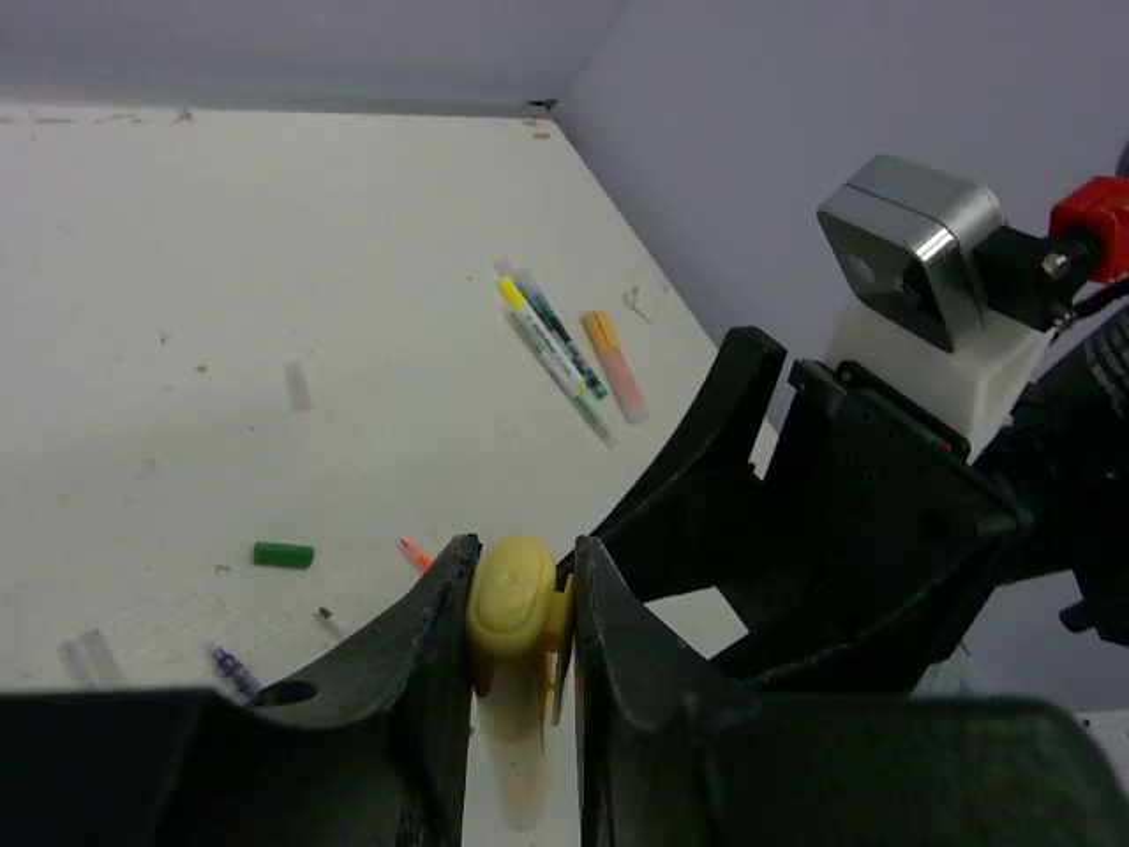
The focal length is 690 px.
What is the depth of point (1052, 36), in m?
0.58
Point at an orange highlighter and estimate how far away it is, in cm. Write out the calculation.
Pixel: (597, 322)
Edges: (592, 312), (641, 422)
Apparent size = sqrt((641 - 592)^2 + (422 - 312)^2) = 120 px
Physical size ≈ 11.6 cm
Depth = focal length * physical size / apparent size = 690 * 11.6 / 120 = 66.7 cm
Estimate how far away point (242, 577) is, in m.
0.37
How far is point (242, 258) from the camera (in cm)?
46.7
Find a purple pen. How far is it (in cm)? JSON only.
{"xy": [233, 671], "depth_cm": 33.9}
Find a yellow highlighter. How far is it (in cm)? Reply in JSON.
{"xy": [519, 618], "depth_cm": 11.1}
